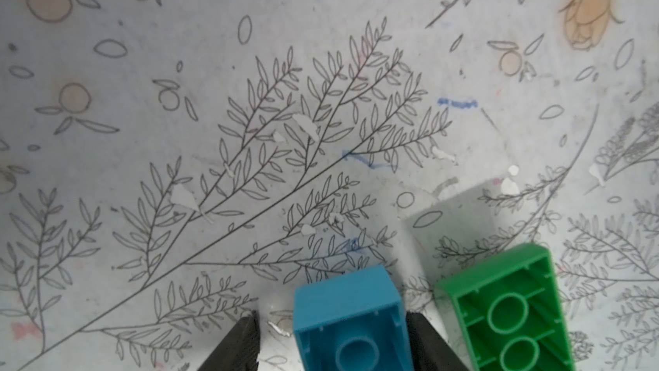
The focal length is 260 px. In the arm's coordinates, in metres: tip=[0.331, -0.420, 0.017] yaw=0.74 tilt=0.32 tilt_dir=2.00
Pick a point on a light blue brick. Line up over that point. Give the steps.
Light blue brick: at (350, 330)
Spot straight below the gripper: (327, 325)
Error right in the image ≈ 0.005 m
Error up in the image ≈ 0.010 m
Image right, in the arm's axes = (cos(yaw), sin(yaw)) = (cos(0.74), sin(0.74)) = (0.738, 0.674)
Image up, in the arm's axes = (-sin(yaw), cos(yaw)) = (-0.674, 0.738)
Move = error right × image right + error up × image up = 0.005 × (0.738, 0.674) + 0.010 × (-0.674, 0.738) = (-0.003, 0.011) m
Goal = tip + move = (0.331, -0.420) + (-0.003, 0.011) = (0.328, -0.409) m
Distance to move = √((-0.003)² + 0.011²) = 0.011 m
Lined up to begin with (within 0.02 m)? 0.011 < 0.02, so yes
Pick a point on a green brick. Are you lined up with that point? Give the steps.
Green brick: at (511, 317)
Spot straight below the gripper: (327, 325)
Error right in the image ≈ 0.059 m
Error up in the image ≈ 0.008 m
Image right, in the arm's axes = (cos(yaw), sin(yaw)) = (cos(0.74), sin(0.74)) = (0.738, 0.674)
Image up, in the arm's axes = (-sin(yaw), cos(yaw)) = (-0.674, 0.738)
Move = error right × image right + error up × image up = 0.059 × (0.738, 0.674) + 0.008 × (-0.674, 0.738) = (0.038, 0.046) m
Goal = tip + move = (0.331, -0.420) + (0.038, 0.046) = (0.369, -0.374) m
Distance to move = √(0.038² + 0.046²) = 0.060 m
Lined up (within 0.02 m)? 0.060 ≥ 0.02, so no
